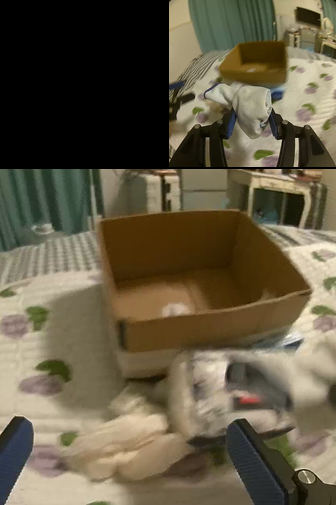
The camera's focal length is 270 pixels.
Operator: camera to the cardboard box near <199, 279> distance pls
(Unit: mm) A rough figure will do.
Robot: 413 mm.
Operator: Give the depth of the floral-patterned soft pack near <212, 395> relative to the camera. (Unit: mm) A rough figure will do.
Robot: 213 mm.
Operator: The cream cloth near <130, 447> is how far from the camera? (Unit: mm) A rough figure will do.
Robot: 196 mm.
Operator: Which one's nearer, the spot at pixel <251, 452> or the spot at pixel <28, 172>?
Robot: The spot at pixel <251, 452>.
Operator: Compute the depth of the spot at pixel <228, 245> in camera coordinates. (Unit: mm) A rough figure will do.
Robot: 402 mm.
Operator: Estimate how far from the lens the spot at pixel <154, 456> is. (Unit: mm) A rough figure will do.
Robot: 193 mm.
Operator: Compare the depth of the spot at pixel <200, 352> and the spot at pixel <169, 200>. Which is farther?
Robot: The spot at pixel <169, 200>.
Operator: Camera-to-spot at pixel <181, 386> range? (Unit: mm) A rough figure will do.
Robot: 227 mm.
